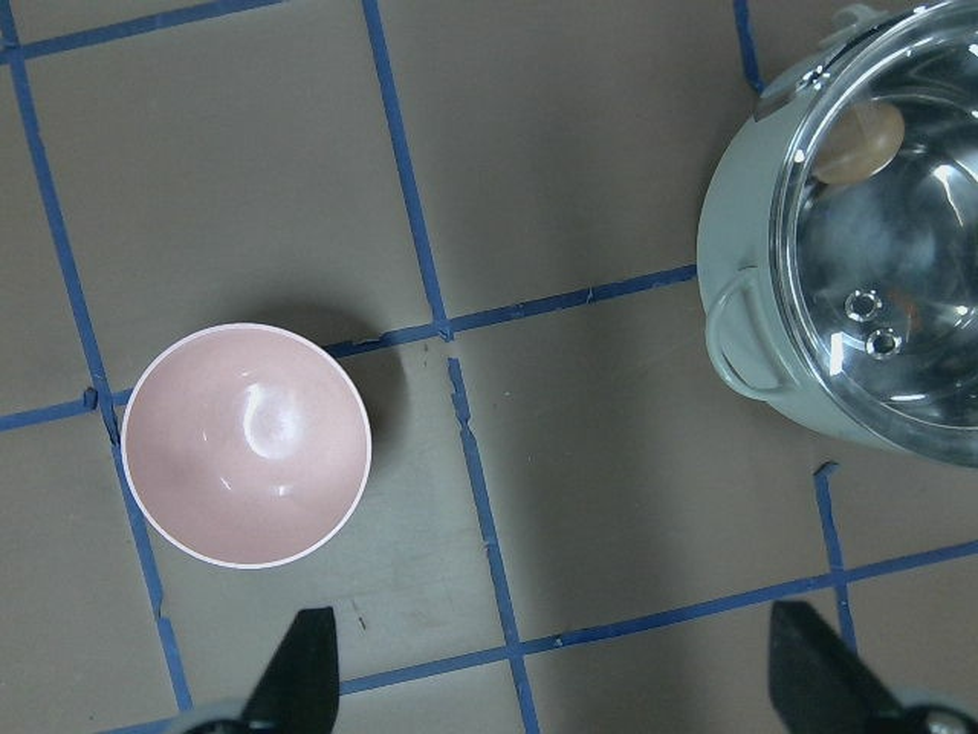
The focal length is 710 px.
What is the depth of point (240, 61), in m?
0.469
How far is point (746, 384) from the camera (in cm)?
39.9
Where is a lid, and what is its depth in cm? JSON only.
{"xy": [874, 233], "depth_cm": 45.3}
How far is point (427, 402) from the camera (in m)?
0.493
